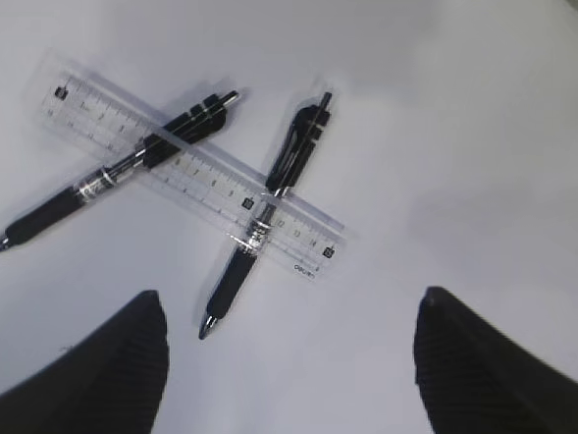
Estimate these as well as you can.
the ruler at (79, 106) depth along approach from fingertips (inches)	5.0
gripper line to the ruler at (79, 106), vertical (wrist cam) (inches)	up: 0.8
hand lateral shift for the ruler at (79, 106) (inches)	left: 3.8
